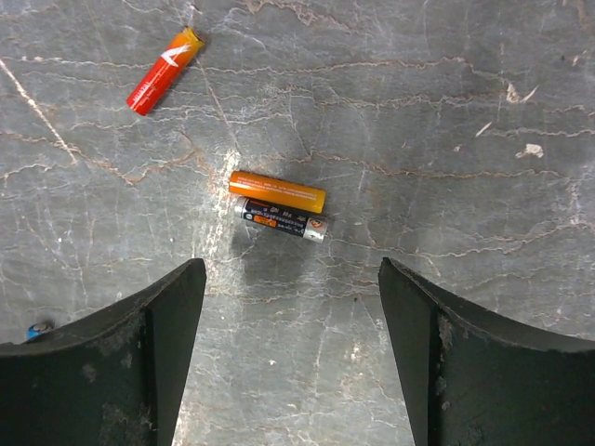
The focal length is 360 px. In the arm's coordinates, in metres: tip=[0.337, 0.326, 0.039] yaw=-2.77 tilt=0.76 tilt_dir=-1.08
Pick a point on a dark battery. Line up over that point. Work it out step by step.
Dark battery: at (294, 222)
Spot straight below the gripper: (296, 255)
Offset right in the picture ≈ 0.000 m
Offset up in the picture ≈ 0.017 m
Picture right, in the arm's axes = (cos(yaw), sin(yaw)) = (cos(-2.77), sin(-2.77)) = (-0.932, -0.363)
Picture up, in the arm's axes = (-sin(yaw), cos(yaw)) = (0.363, -0.932)
Move = offset right × picture right + offset up × picture up = 0.000 × (-0.932, -0.363) + 0.017 × (0.363, -0.932) = (0.006, -0.016) m
Target = tip + move = (0.337, 0.326) + (0.006, -0.016) = (0.343, 0.310) m
Distance to move = √(0.006² + (-0.016)²) = 0.017 m
Lined up before the move (within 0.02 m)? 0.017 < 0.02, so yes
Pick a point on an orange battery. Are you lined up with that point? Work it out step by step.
Orange battery: at (248, 185)
Spot straight below the gripper: (296, 255)
Offset right in the picture ≈ -0.019 m
Offset up in the picture ≈ 0.033 m
Picture right, in the arm's axes = (cos(yaw), sin(yaw)) = (cos(-2.77), sin(-2.77)) = (-0.932, -0.363)
Picture up, in the arm's axes = (-sin(yaw), cos(yaw)) = (0.363, -0.932)
Move = offset right × picture right + offset up × picture up = -0.019 × (-0.932, -0.363) + 0.033 × (0.363, -0.932) = (0.030, -0.024) m
Target = tip + move = (0.337, 0.326) + (0.030, -0.024) = (0.367, 0.302) m
Distance to move = √(0.030² + (-0.024)²) = 0.038 m
Lined up (within 0.02 m)? 0.038 ≥ 0.02, so no
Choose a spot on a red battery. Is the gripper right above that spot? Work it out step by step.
Red battery: at (184, 45)
Spot straight below the gripper: (296, 255)
Offset right in the picture ≈ -0.045 m
Offset up in the picture ≈ 0.092 m
Picture right, in the arm's axes = (cos(yaw), sin(yaw)) = (cos(-2.77), sin(-2.77)) = (-0.932, -0.363)
Picture up, in the arm's axes = (-sin(yaw), cos(yaw)) = (0.363, -0.932)
Move = offset right × picture right + offset up × picture up = -0.045 × (-0.932, -0.363) + 0.092 × (0.363, -0.932) = (0.075, -0.069) m
Target = tip + move = (0.337, 0.326) + (0.075, -0.069) = (0.412, 0.257) m
Distance to move = √(0.075² + (-0.069)²) = 0.102 m
Lined up (within 0.02 m)? 0.102 ≥ 0.02, so no
